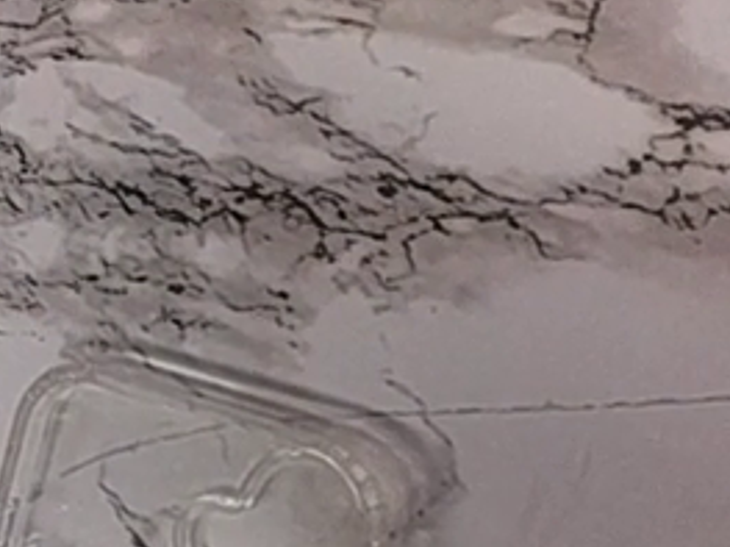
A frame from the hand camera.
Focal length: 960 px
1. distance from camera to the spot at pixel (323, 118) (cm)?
18.2 centimeters
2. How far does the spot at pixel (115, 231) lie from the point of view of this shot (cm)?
18.9 centimeters
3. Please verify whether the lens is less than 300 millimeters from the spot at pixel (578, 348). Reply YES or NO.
YES
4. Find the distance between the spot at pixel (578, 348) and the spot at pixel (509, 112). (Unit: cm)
4.5 centimeters
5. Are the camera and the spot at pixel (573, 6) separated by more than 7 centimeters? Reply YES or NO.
YES
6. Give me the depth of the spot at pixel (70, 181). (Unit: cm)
19.4 centimeters
